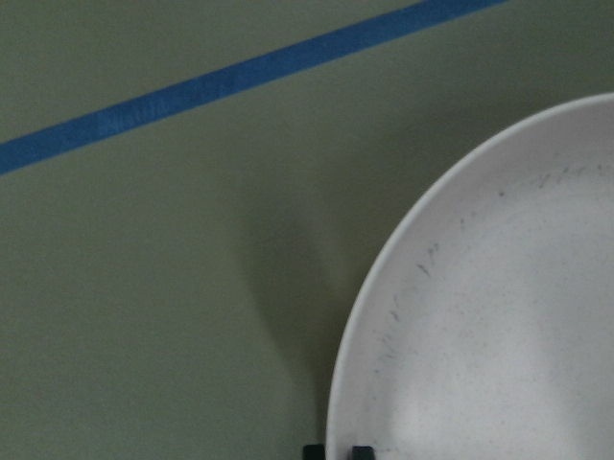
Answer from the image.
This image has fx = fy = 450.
range to the point at x=470, y=276	163 mm.
the point at x=470, y=276 ↔ the point at x=438, y=415 distance	52 mm.
distance camera to the point at x=131, y=161	156 mm.
the point at x=26, y=73 z distance from camera	151 mm.
